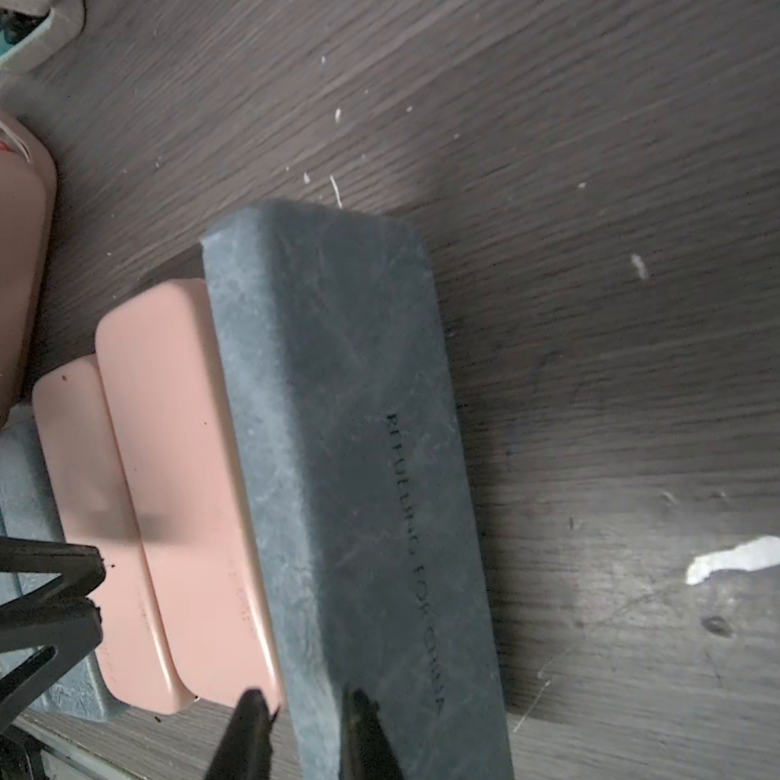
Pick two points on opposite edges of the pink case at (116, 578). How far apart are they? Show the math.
Physical size ≈ 16.2 cm
Edge pixels: (56, 370), (155, 712)
Size in pixels = sqrt((155 - 56)^2 + (712 - 370)^2) = 356 px
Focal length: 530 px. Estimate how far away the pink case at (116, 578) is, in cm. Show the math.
Depth = focal length * physical size / size in pixels = 530 * 16.2 / 356 = 24.1 cm
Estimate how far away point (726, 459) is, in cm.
12.8
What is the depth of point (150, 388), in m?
0.21
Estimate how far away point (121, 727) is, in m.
0.36
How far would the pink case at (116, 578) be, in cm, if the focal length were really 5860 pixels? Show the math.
Depth = focal length * physical size / size in pixels = 5860 * 16.2 / 356 = 266.7 cm
